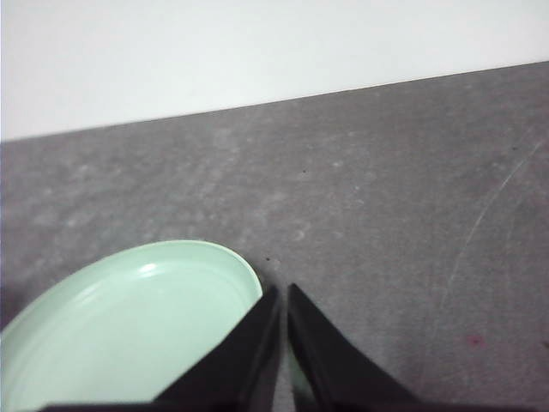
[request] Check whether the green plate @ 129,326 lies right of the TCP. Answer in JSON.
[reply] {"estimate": false}
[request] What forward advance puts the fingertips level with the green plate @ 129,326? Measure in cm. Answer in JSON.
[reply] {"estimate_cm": 14.1}
